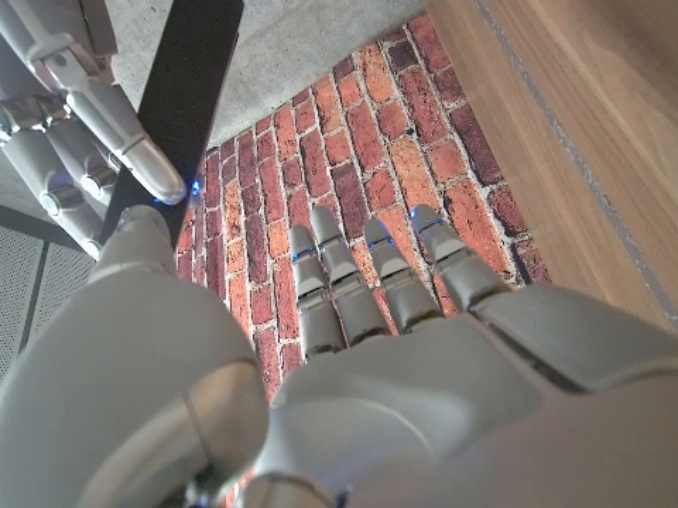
**Is point x=322, y=130 further away from the camera than the stapler @ x=185, y=85?**
yes

**Is point x=640, y=225 further away from the camera than point x=630, y=285?**
no

**Is point x=538, y=352 further away from the camera than point x=471, y=143?**
no

**Is point x=256, y=230 further away from the camera than point x=31, y=137?**
yes

